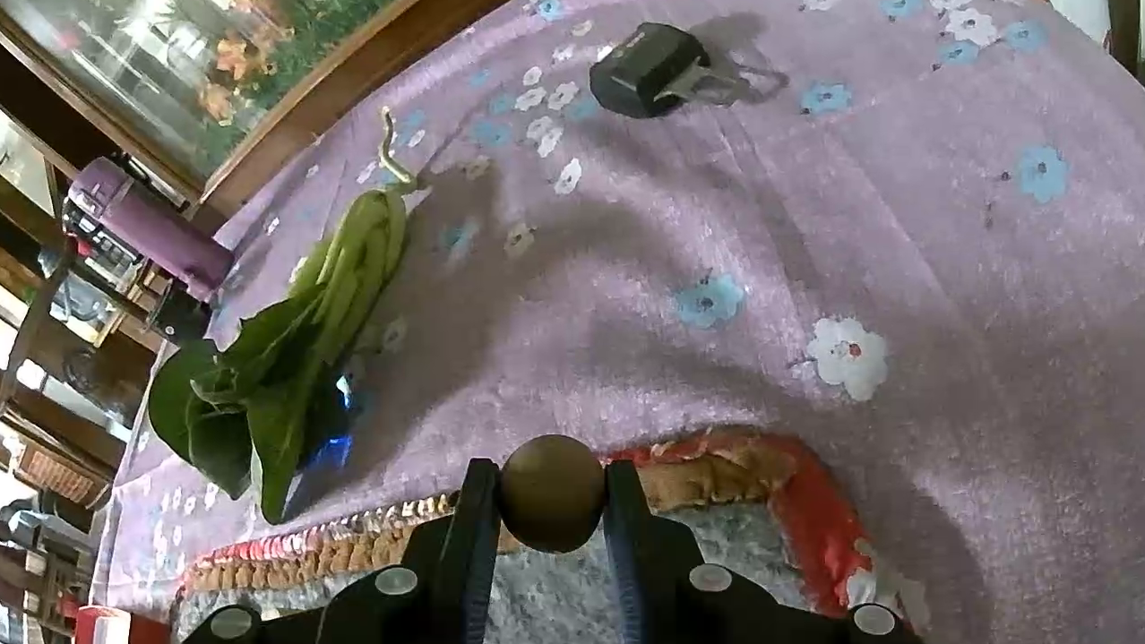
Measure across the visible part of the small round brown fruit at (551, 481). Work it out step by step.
Actual span ≈ 2.6 cm
Edges: (551, 434), (551, 553)
Span in the image = 553 - 434 = 119 px
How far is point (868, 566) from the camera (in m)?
0.099
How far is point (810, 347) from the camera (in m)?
0.147
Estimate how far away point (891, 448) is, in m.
0.119
